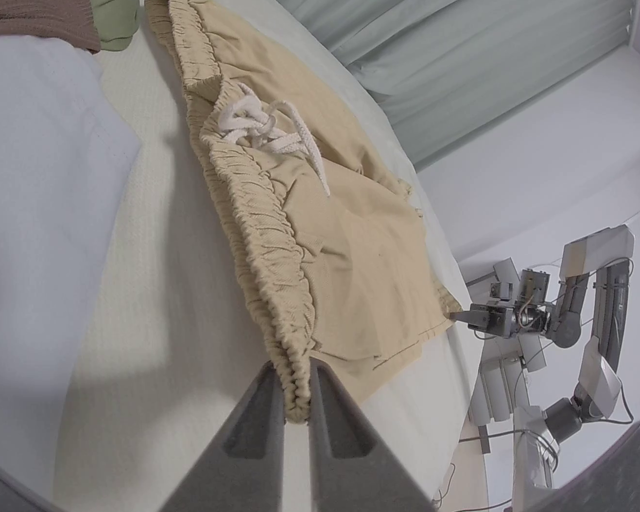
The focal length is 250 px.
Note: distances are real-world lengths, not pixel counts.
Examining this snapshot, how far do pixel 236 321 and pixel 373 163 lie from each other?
0.883 feet

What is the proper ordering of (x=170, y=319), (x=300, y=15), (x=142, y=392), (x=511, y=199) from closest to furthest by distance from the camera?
1. (x=142, y=392)
2. (x=170, y=319)
3. (x=300, y=15)
4. (x=511, y=199)

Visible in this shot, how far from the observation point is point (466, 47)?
3.498ft

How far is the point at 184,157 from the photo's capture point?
130 mm

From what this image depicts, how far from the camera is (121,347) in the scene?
7.6 centimetres

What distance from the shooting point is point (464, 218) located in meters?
1.967

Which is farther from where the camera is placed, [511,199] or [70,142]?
[511,199]

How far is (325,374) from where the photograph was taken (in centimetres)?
8.3

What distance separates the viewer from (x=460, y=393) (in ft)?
1.396

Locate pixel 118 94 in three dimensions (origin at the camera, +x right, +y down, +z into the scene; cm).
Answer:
(-11.6, -9.3, 10.0)

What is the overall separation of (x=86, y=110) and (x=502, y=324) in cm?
52.2

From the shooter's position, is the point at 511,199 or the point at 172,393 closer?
the point at 172,393

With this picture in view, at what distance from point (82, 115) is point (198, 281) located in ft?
0.298

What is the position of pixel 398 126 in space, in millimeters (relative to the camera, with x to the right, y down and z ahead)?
(589, -919, 1659)

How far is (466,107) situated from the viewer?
1543mm

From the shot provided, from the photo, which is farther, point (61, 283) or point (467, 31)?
point (467, 31)

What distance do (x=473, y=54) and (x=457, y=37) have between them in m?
0.201

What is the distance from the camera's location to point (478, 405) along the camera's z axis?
1.956m

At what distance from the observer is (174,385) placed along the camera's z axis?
86 mm

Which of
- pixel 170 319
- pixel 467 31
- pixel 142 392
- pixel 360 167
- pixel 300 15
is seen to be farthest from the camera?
pixel 467 31

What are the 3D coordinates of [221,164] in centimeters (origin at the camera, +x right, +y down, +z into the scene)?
(-4.5, -4.2, 10.6)

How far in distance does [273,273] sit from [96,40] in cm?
16.2

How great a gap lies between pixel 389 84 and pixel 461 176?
107.7 centimetres
